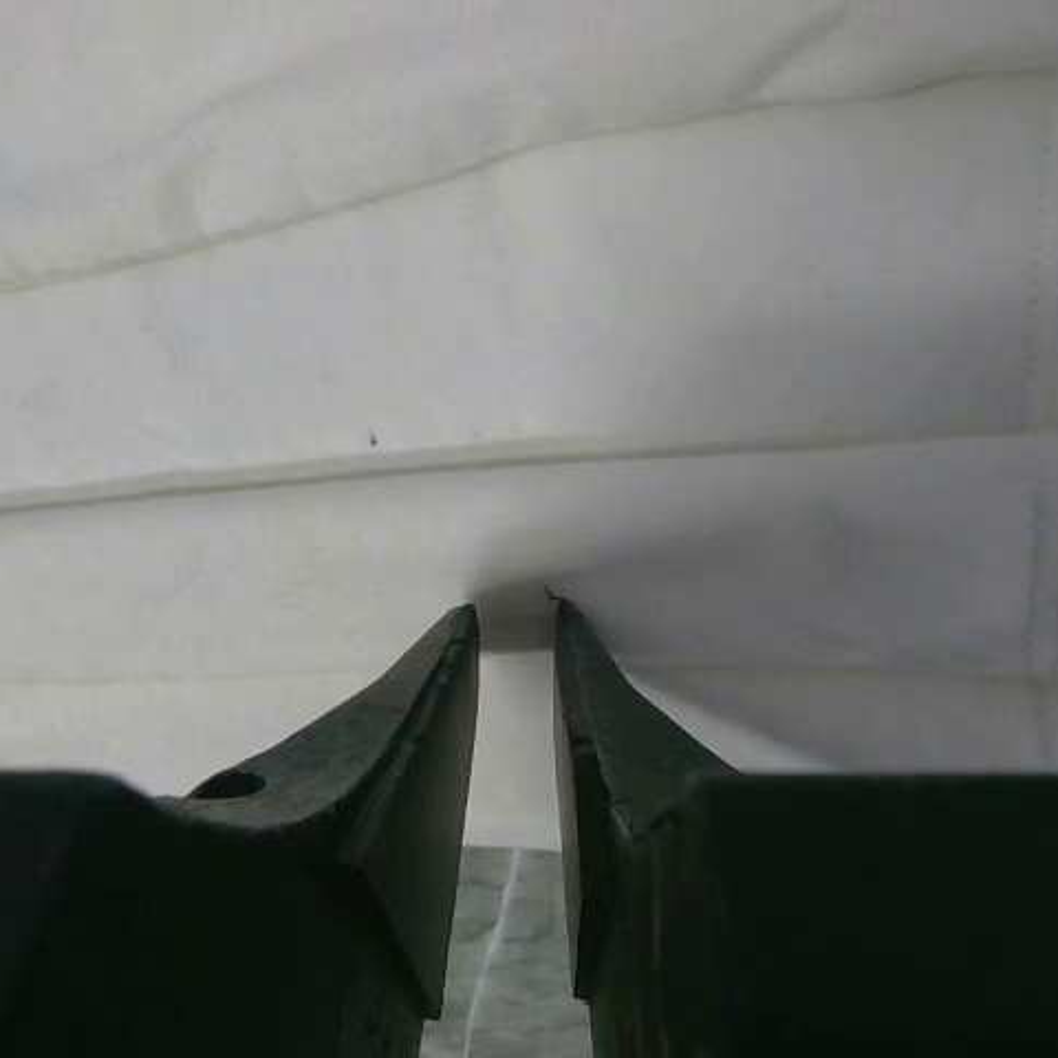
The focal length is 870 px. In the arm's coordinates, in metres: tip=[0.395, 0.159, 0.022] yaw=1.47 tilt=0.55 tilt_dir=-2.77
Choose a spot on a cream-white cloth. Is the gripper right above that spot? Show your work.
Cream-white cloth: pixel (265, 331)
Where the gripper would land: (526, 612)
Gap right in the picture ≈ -0.045 m
Gap up in the picture ≈ 0.049 m
Picture right, in the arm's axes = (cos(yaw), sin(yaw)) = (cos(1.47), sin(1.47)) = (0.101, 0.995)
Picture up, in the arm's axes = (-sin(yaw), cos(yaw)) = (-0.995, 0.101)
Move = gap right × picture right + gap up × picture up = -0.045 × (0.101, 0.995) + 0.049 × (-0.995, 0.101) = (-0.053, -0.040) m
Target = tip + move = (0.395, 0.159) + (-0.053, -0.040) = (0.342, 0.119) m
Length of the move = √((-0.053)² + (-0.040)²) = 0.066 m
Lined up (within 0.02 m)? 0.066 ≥ 0.02, so no
